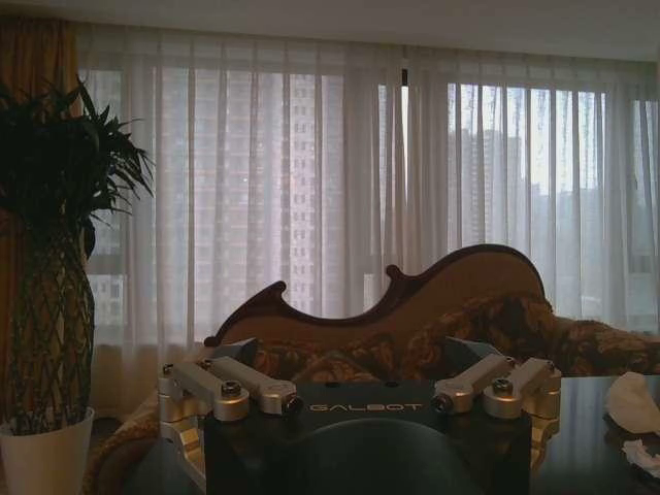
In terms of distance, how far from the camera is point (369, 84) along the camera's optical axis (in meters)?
2.63

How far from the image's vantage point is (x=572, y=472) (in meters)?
0.43

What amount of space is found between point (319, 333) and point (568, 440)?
1429 millimetres

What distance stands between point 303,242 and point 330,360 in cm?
105.2

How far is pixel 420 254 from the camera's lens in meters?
2.69

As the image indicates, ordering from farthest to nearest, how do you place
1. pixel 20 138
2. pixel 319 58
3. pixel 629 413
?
pixel 319 58 → pixel 20 138 → pixel 629 413

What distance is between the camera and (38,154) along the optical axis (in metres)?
1.57

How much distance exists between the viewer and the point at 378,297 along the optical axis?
2.60 meters

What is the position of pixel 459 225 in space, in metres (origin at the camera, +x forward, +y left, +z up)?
(2.730, -0.866, 0.182)

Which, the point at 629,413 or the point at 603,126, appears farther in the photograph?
the point at 603,126

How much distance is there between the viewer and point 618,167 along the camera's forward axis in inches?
113.22

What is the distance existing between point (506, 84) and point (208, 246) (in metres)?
2.28

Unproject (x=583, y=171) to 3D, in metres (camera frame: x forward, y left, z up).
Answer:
(2.837, -1.781, 0.569)

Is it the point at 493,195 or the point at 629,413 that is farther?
the point at 493,195

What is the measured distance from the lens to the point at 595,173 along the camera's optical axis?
112.19 inches

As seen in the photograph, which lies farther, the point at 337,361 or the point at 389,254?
the point at 389,254

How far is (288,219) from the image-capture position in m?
2.56

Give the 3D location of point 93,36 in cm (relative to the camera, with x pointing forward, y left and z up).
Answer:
(239.7, 141.1, 128.4)

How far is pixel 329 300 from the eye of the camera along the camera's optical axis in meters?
2.59

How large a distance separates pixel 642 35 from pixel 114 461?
3.13 meters

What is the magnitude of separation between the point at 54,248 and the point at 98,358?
1.03 meters

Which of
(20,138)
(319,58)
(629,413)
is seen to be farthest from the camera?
(319,58)

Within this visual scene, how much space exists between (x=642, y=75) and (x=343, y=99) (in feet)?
7.25
